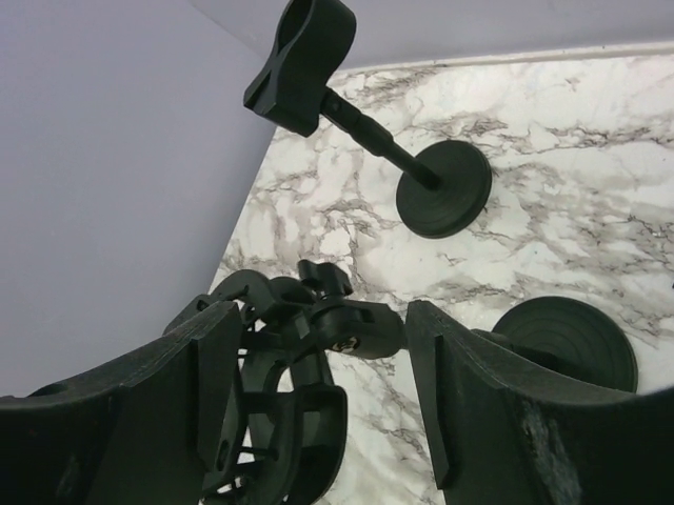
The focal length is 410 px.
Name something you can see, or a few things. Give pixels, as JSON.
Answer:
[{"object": "shock mount", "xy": [276, 390]}]

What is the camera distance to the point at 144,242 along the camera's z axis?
2.281 ft

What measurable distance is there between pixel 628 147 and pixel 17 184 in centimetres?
72.7

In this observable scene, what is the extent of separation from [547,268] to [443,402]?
11.74 inches

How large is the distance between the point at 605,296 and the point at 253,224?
529 mm

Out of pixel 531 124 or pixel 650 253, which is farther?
pixel 531 124

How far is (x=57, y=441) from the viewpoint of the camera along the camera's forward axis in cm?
5.4

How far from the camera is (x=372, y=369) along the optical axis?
45.2cm

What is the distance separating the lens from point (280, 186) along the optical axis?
67.9 cm

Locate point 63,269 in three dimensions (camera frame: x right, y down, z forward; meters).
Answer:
(-0.426, 0.023, 0.631)

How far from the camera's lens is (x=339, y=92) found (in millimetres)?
640

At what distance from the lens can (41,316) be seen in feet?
2.07

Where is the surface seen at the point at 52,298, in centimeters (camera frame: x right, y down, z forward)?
(-44.5, 6.7, 63.2)

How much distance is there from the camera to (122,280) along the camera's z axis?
690mm

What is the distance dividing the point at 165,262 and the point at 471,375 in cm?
72.6

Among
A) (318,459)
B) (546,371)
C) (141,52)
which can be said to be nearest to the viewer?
(546,371)

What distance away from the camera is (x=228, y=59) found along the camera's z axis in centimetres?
70.3

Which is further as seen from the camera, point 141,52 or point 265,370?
point 141,52
